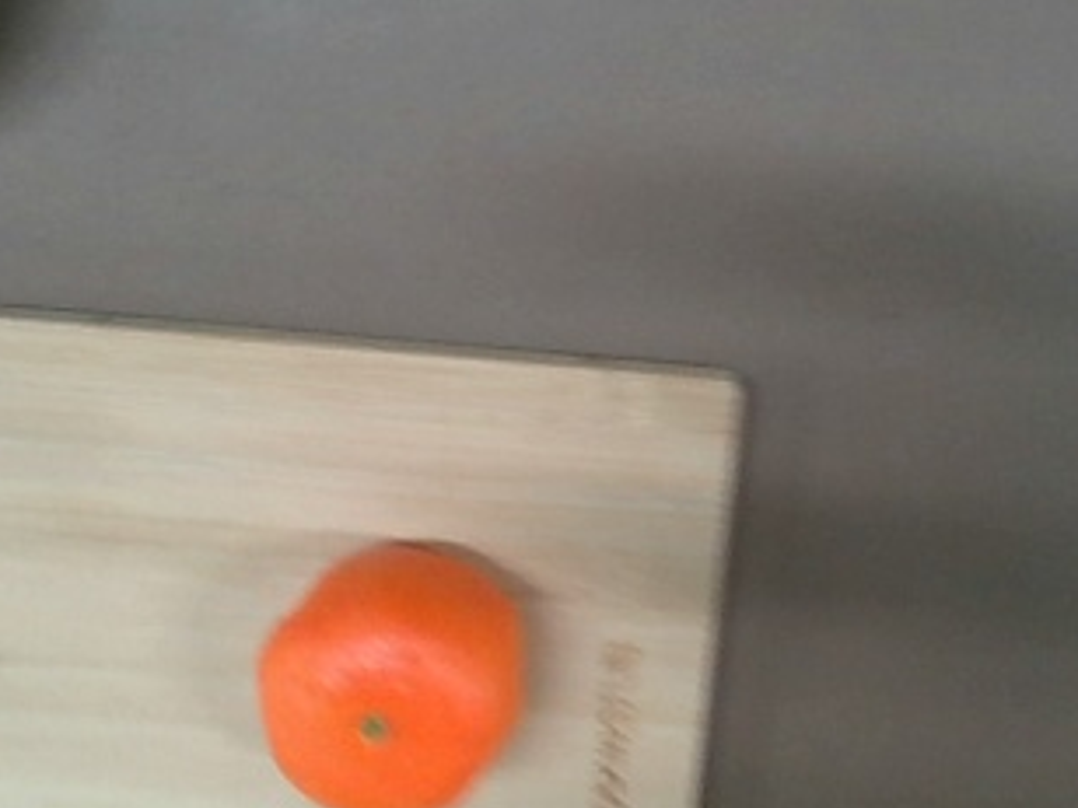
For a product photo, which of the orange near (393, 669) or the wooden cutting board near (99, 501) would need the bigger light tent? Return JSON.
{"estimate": "the wooden cutting board"}
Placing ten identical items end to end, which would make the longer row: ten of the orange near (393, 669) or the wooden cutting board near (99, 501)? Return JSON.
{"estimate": "the wooden cutting board"}
